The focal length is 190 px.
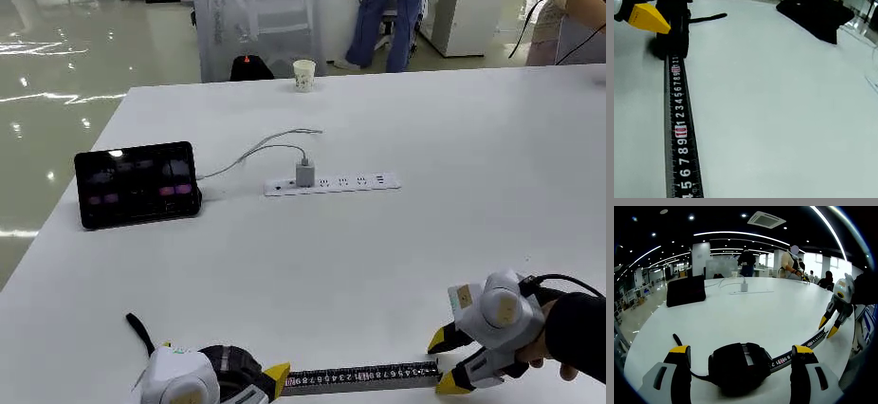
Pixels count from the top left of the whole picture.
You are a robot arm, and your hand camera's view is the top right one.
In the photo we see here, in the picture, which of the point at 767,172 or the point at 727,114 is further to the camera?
the point at 727,114

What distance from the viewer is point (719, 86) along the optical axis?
0.748 ft

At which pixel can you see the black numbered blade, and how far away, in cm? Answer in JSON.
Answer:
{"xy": [681, 147], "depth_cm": 14.5}

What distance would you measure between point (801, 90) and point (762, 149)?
0.409ft

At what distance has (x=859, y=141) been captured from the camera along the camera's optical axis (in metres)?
0.23

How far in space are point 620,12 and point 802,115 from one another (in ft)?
0.77

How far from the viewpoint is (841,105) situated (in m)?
0.27

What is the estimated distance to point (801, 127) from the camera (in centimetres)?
21.3

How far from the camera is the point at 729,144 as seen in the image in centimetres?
17.3

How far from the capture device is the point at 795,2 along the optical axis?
0.56 metres

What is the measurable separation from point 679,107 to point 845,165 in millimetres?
195

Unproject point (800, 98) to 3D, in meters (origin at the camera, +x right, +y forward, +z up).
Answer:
(0.072, 0.250, 0.004)

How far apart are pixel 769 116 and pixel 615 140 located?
0.532 ft

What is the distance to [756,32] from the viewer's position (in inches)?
14.79

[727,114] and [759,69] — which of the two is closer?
[727,114]

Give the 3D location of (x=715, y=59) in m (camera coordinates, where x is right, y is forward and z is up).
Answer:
(-0.041, 0.270, 0.057)

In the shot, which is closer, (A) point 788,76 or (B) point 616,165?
(B) point 616,165

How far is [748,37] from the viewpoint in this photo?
1.148ft
